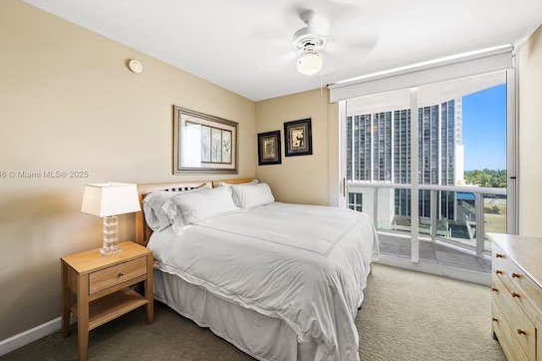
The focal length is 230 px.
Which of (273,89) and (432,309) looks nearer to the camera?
(432,309)

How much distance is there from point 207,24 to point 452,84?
2.94m

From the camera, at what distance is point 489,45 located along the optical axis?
2.14m

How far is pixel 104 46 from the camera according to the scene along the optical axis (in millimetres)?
2138

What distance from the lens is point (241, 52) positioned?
7.76ft

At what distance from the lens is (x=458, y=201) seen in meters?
3.05

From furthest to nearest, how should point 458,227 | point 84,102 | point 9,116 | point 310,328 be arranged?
1. point 458,227
2. point 84,102
3. point 9,116
4. point 310,328

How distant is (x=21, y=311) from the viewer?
177 centimetres

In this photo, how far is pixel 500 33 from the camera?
6.41ft

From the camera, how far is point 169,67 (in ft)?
8.76

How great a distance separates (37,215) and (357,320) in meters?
2.71

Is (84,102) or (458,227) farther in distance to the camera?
(458,227)

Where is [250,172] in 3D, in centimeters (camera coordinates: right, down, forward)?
(-34, -15, 394)

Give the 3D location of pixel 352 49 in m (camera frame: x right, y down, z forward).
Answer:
(0.84, -1.36, 2.26)

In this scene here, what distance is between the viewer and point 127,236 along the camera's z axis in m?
2.34

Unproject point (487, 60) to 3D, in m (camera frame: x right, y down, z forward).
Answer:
(2.31, -1.28, 2.29)

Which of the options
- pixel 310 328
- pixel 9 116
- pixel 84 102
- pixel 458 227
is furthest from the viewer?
pixel 458 227

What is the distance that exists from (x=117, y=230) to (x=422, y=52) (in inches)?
134

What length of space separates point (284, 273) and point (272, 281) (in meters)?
0.10

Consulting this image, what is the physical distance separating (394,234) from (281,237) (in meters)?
3.02

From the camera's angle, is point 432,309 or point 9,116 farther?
point 432,309

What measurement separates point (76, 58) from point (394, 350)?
3427mm

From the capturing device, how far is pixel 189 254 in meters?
1.87
